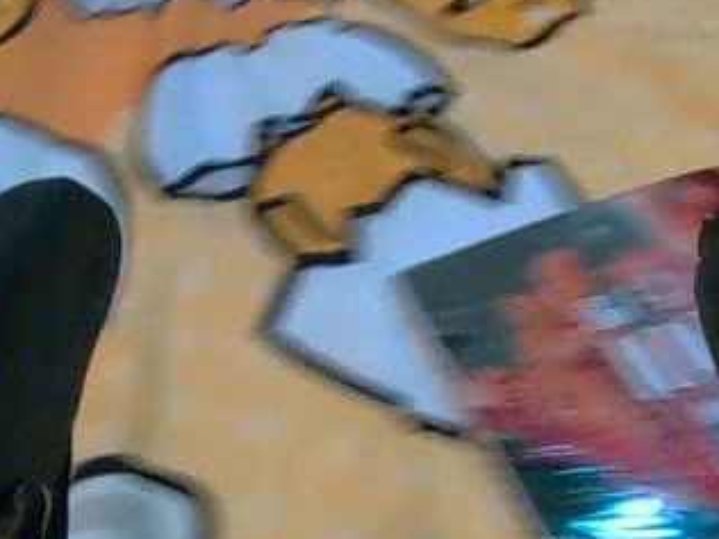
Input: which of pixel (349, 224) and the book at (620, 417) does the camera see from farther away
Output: pixel (349, 224)
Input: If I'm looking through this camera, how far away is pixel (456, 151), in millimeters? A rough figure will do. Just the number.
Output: 380
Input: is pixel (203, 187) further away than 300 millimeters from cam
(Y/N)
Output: Y
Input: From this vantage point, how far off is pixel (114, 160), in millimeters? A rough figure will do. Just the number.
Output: 380
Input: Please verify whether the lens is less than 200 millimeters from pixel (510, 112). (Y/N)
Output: N
